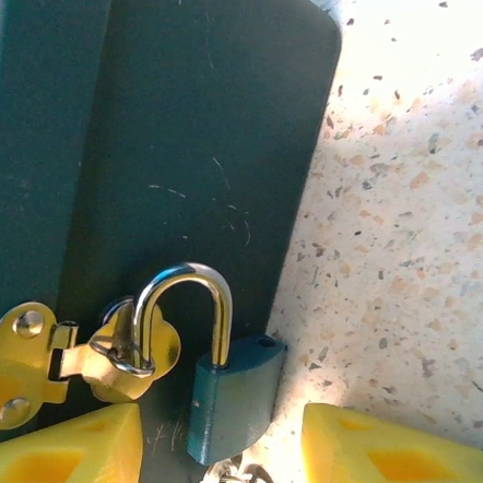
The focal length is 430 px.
Suppose someone at the camera is told the brass hasp is leftward of the key at (220, 479). Were they told the truth?
=> Yes
If both were identical tools, which would look smaller to this wrist camera, the key at (220, 479) or the brass hasp?
=> The key
Would pulling the brass hasp to the left bring it closer to the centre of the photo?
=> No
For the brass hasp and the key at (220, 479) to be equally far from the camera by moving only the key at (220, 479), should the key at (220, 479) go toward the camera or away from the camera?
=> Toward the camera
